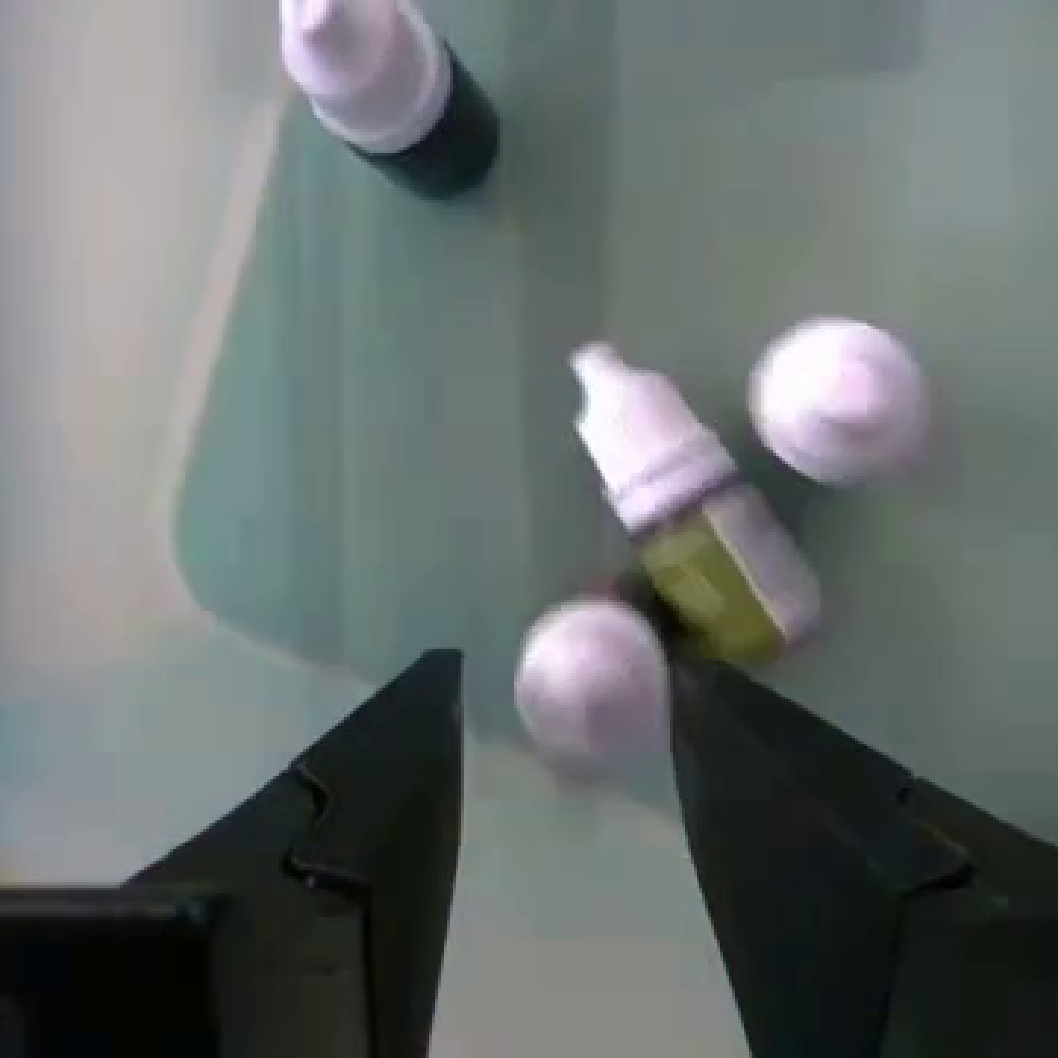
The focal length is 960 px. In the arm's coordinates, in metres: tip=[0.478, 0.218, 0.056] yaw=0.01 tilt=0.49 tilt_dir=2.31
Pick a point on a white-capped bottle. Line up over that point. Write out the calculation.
White-capped bottle: at (586, 677)
Going straight down, the gripper lands at: (593, 699)
Error right in the image ≈ -0.001 m
Error up in the image ≈ 0.003 m
Image right, in the arm's axes = (cos(yaw), sin(yaw)) = (cos(0.01), sin(0.01)) = (1.000, 0.010)
Image up, in the arm's axes = (-sin(yaw), cos(yaw)) = (-0.010, 1.000)
Move = error right · image right + error up · image up = -0.001 · (1.000, 0.010) + 0.003 · (-0.010, 1.000) = (-0.001, 0.003) m
New position = tip + move = (0.478, 0.218) + (-0.001, 0.003) = (0.477, 0.221) m
Distance to move = √((-0.001)² + 0.003²) = 0.003 m
Lined up already (within 0.02 m)? 0.003 < 0.02, so yes
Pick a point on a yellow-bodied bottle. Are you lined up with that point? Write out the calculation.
Yellow-bodied bottle: at (706, 527)
Going straight down, the gripper lands at: (593, 699)
Error right in the image ≈ 0.011 m
Error up in the image ≈ 0.021 m
Image right, in the arm's axes = (cos(yaw), sin(yaw)) = (cos(0.01), sin(0.01)) = (1.000, 0.010)
Image up, in the arm's axes = (-sin(yaw), cos(yaw)) = (-0.010, 1.000)
Move = error right · image right + error up · image up = 0.011 · (1.000, 0.010) + 0.021 · (-0.010, 1.000) = (0.011, 0.021) m
New position = tip + move = (0.478, 0.218) + (0.011, 0.021) = (0.489, 0.239) m
Distance to move = √(0.011² + 0.021²) = 0.024 m
Lined up (within 0.02 m)? 0.024 ≥ 0.02, so no
